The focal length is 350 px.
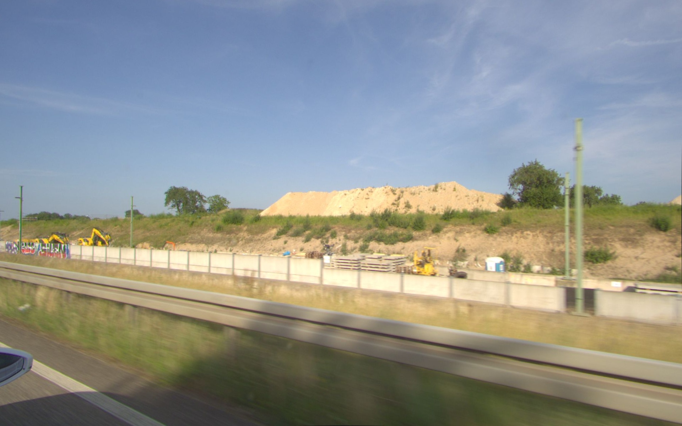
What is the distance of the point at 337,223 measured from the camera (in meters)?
58.4

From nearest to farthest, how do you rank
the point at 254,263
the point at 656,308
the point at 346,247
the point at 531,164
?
the point at 656,308 < the point at 254,263 < the point at 346,247 < the point at 531,164

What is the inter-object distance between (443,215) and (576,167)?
118 feet

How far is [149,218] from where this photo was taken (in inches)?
3113

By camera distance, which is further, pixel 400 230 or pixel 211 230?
pixel 211 230

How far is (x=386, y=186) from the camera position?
75393mm

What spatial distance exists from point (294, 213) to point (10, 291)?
233 ft

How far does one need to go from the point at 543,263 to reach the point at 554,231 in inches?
232

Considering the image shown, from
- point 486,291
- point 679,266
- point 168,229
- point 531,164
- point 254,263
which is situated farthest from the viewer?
point 168,229

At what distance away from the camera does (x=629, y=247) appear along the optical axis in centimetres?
3414

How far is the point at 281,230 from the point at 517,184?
41984 mm

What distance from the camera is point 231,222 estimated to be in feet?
226

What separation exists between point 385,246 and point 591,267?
75.5 feet

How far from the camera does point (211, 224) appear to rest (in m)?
68.5

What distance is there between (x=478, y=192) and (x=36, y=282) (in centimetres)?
7867

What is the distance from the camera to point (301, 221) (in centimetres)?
6286

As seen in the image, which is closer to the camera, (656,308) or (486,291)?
(656,308)

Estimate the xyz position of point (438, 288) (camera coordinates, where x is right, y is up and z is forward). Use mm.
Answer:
(4687, -3193, 16924)

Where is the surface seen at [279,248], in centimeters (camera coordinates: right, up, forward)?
(-997, -449, 5600)

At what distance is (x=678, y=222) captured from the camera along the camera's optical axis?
35.2 m

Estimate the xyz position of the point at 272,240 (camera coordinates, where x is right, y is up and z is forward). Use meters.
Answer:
(-11.63, -3.47, 58.90)

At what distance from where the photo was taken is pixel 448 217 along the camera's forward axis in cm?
4943
